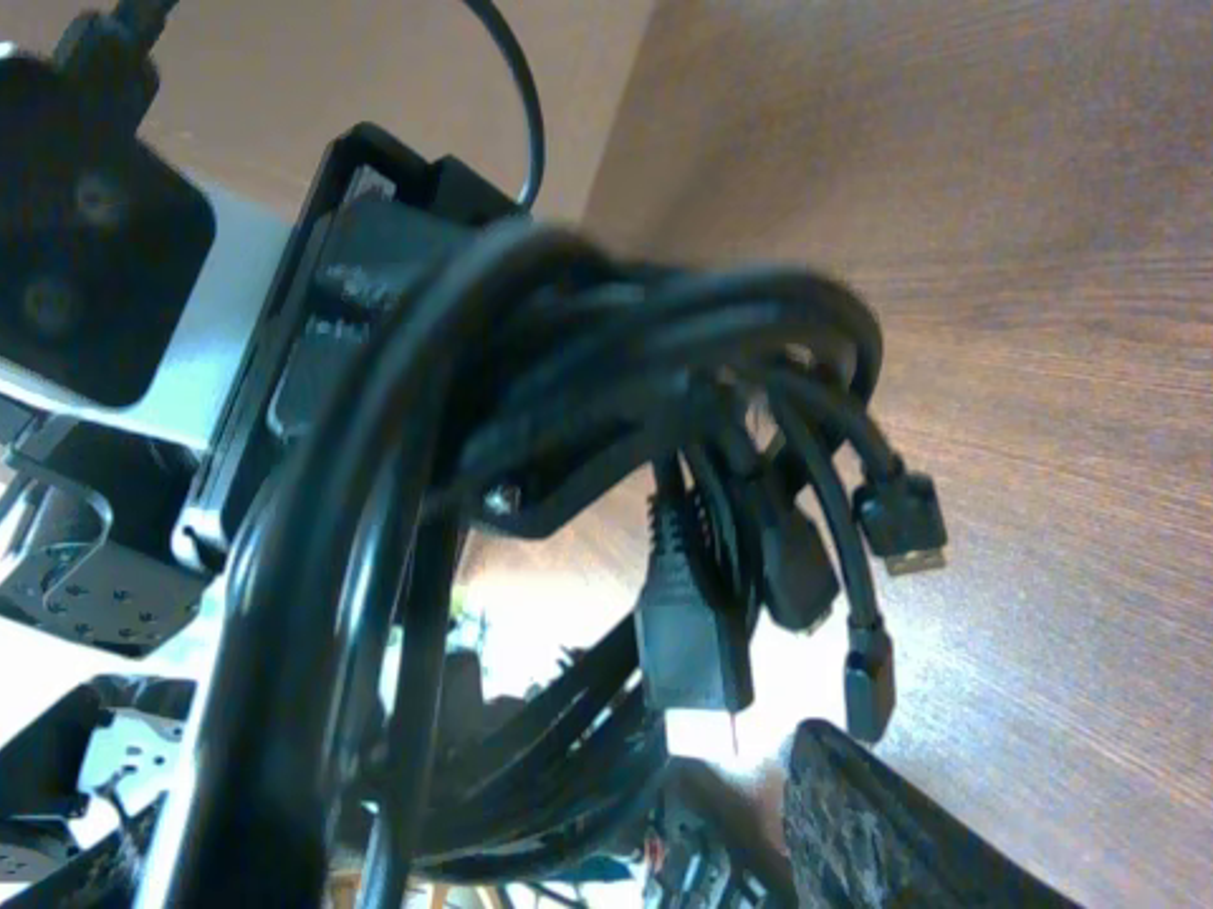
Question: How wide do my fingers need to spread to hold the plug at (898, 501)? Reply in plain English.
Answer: For the plug at (898, 501), the width is 1.4 centimeters.

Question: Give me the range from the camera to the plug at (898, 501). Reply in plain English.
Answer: The distance between the lens and the plug at (898, 501) is 15.6 centimeters.

